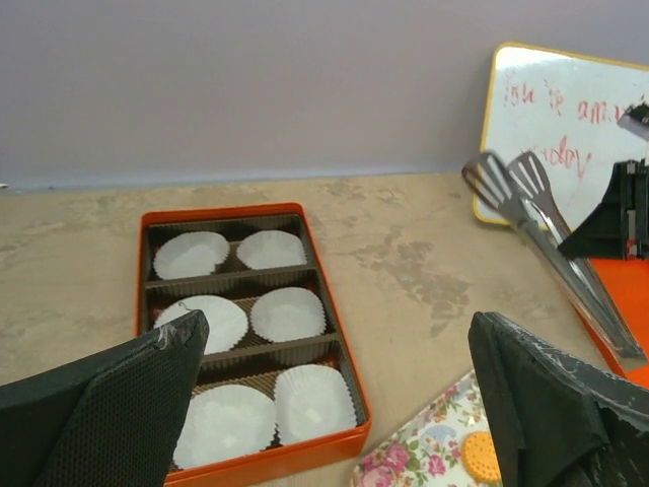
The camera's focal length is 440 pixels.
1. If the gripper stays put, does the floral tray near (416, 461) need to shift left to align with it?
Yes.
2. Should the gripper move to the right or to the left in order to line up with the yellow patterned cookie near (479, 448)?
Right.
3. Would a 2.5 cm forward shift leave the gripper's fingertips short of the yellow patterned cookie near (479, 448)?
Yes.
